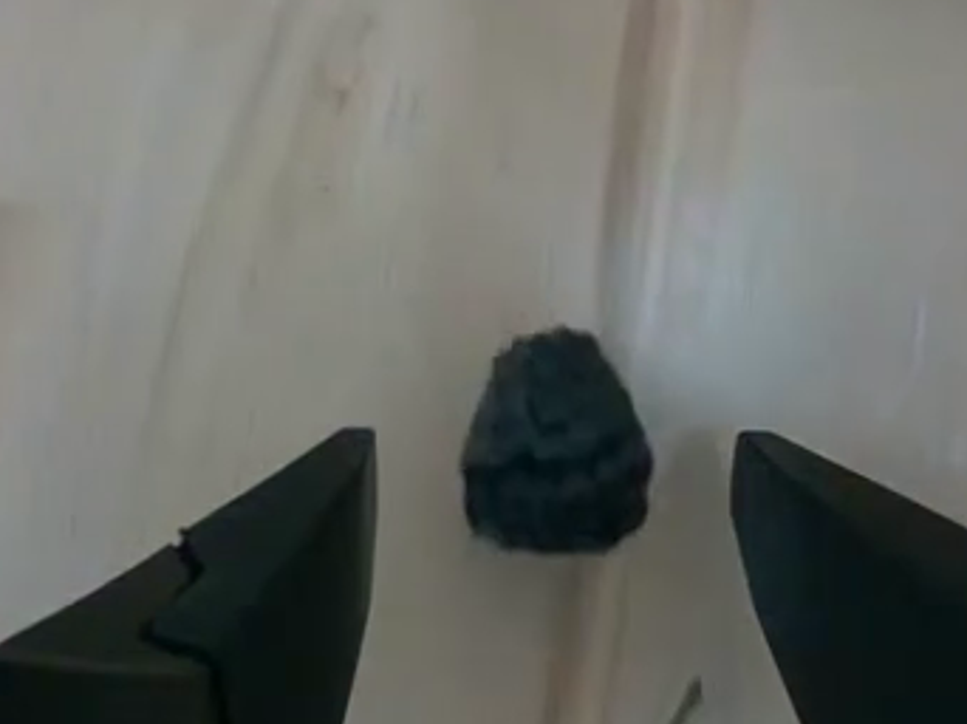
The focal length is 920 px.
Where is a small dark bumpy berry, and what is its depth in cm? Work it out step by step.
Pixel: (558, 442)
Edges: (555, 329), (555, 552)
Apparent span = 552 − 329 = 223 px
True span ≈ 2.8 cm
Distance from the camera = focal length × true span ÷ apparent span = 920 × 2.8 ÷ 223 = 11.6 cm
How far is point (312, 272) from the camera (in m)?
0.126
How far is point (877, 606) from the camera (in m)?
0.075
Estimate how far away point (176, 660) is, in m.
0.057
